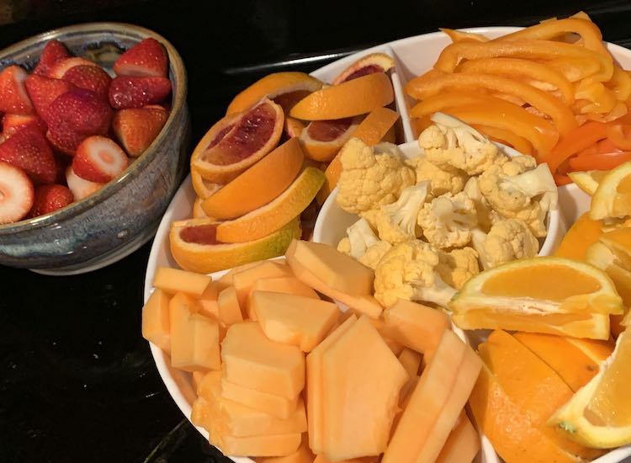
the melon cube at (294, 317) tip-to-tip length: 0.04 meters
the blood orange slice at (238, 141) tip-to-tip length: 0.06 meters
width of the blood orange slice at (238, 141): 0.03 meters
